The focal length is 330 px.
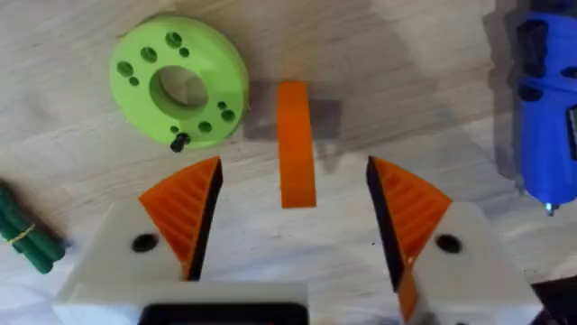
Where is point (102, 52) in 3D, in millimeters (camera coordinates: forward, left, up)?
(219, 127, 70)

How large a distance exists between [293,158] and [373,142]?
104 mm

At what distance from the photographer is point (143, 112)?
0.22 meters

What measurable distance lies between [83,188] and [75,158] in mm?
31

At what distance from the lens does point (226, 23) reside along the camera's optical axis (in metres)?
0.21

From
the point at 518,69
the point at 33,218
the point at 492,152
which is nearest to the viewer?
the point at 518,69

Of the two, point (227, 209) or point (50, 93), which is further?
point (227, 209)

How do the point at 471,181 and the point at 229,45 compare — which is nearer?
the point at 229,45

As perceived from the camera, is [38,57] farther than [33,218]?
No

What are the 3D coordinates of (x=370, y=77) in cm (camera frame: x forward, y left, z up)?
(23.3, -5.5, 5.7)

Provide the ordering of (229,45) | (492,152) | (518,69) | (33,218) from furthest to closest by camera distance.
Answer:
(33,218) → (492,152) → (518,69) → (229,45)

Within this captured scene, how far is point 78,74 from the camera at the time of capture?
0.23 m

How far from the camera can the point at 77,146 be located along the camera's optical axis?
0.26m

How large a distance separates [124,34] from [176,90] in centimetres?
4.6

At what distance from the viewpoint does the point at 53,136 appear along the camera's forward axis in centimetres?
25.4

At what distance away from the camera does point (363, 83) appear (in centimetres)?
23.6

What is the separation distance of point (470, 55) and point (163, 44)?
201mm

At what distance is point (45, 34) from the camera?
212 mm

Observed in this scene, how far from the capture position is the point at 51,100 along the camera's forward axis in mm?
237

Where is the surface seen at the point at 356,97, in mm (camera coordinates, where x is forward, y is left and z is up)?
(242, -47, 44)

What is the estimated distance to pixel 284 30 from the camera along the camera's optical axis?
214mm

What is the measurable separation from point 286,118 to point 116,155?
0.16 m

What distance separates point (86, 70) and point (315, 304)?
33.3 cm
